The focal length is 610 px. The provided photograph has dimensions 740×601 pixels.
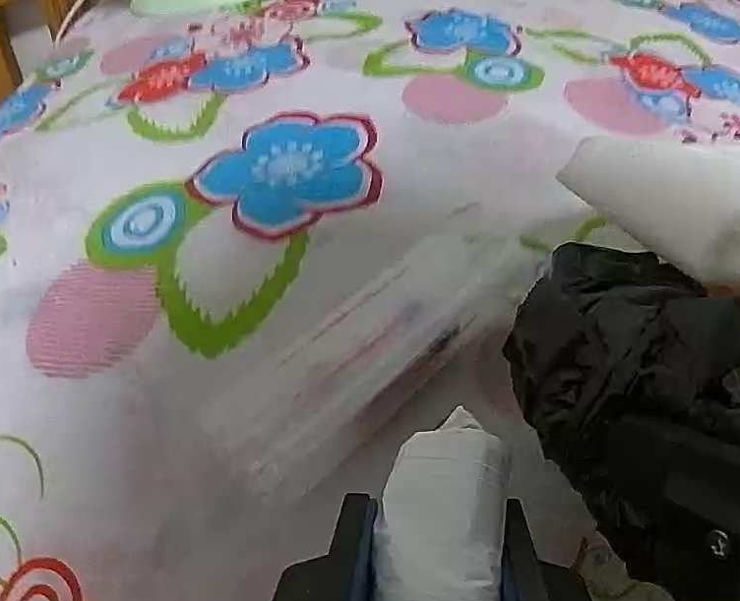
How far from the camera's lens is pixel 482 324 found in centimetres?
18.8

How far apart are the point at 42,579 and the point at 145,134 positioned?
226 millimetres

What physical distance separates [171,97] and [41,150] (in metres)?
0.080

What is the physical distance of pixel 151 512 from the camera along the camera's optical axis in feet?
0.502

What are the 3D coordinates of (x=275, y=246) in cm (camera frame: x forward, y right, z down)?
(22.4, -3.5, -2.0)

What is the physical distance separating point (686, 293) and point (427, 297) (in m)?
0.083

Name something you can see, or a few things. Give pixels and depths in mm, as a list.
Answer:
- black bag [616,339]: 118 mm
- rolled white plastic bag [435,555]: 92 mm
- flowered tablecloth [221,280]: 213 mm

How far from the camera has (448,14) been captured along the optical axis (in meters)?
0.384

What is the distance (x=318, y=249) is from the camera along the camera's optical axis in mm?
220

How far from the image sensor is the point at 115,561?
143mm

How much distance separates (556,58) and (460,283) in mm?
209

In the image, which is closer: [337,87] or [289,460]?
[289,460]

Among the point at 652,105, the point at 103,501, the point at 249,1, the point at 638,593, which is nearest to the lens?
the point at 638,593

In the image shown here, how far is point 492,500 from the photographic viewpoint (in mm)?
100

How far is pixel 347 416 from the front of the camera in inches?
6.61

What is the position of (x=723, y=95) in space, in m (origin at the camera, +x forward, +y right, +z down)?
(0.303, 0.207, -0.128)

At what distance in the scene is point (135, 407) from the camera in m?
0.178

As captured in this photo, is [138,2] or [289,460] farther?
[138,2]
